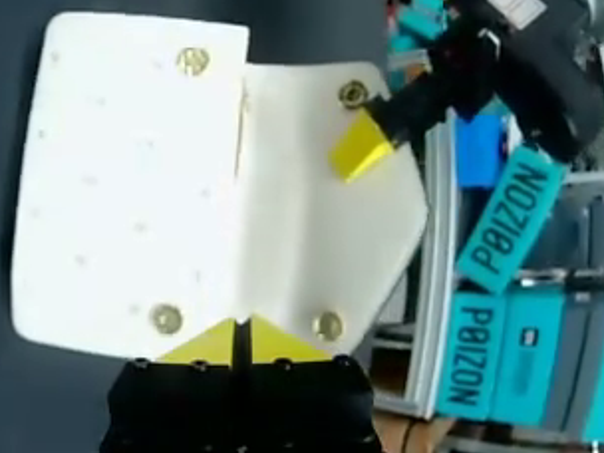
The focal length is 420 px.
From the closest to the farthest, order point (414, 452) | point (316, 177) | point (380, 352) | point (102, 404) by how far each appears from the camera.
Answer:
point (316, 177) < point (102, 404) < point (414, 452) < point (380, 352)

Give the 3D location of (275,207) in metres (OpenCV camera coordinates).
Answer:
(-0.017, -0.012, 0.264)

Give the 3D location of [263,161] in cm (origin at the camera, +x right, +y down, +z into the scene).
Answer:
(-2.4, -4.1, 26.4)

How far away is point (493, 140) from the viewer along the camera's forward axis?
1.00 meters

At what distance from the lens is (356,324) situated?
0.814ft

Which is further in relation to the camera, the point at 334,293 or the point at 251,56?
the point at 251,56

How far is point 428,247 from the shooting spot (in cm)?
107.9

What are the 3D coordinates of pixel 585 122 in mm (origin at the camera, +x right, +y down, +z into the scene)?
(150, -46, 179)

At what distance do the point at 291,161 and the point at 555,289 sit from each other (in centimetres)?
102.6

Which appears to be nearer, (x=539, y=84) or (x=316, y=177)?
(x=539, y=84)

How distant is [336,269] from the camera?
0.833ft

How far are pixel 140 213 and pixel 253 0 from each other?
11.86 inches

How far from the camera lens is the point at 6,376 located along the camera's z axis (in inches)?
8.84

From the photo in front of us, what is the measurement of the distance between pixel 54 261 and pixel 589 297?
45.40 inches

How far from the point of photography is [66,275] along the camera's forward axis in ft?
0.70

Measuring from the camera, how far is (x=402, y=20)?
2070 mm

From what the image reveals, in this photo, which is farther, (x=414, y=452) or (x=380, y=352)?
(x=380, y=352)

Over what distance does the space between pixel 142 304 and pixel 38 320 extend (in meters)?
0.07

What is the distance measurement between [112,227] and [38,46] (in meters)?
0.14

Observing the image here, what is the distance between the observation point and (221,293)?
0.24 metres

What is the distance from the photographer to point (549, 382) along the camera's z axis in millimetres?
904

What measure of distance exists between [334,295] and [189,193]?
0.344ft

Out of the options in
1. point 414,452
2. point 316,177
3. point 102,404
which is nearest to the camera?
point 316,177
